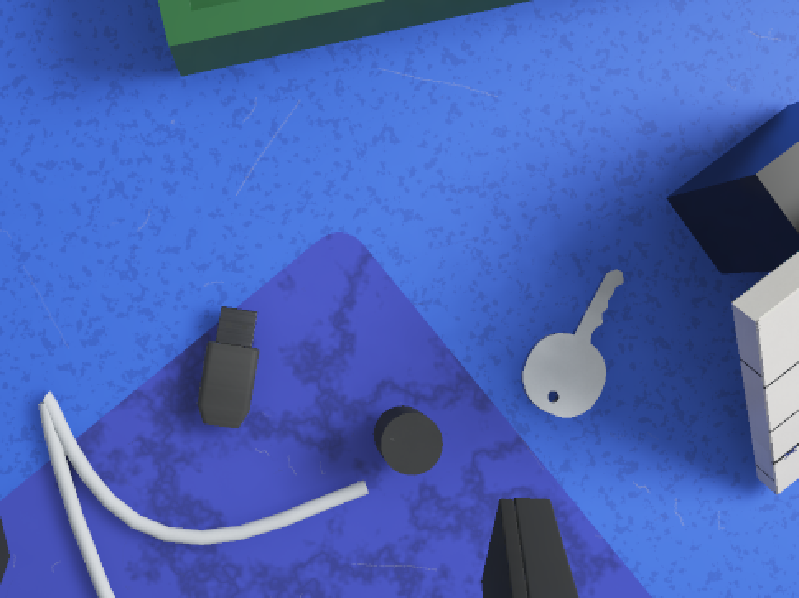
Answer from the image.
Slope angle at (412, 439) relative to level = 0°
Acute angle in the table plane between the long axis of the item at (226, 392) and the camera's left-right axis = 81°
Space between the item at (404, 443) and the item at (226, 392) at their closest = 4.2 cm
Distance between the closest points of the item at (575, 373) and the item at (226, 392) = 8.9 cm
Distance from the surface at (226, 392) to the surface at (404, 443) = 6.0 cm
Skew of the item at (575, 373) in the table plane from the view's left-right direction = 62°
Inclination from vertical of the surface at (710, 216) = 0°
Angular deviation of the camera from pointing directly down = 7°
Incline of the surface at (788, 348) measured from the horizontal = 46°
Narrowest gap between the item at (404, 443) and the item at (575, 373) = 3.4 cm
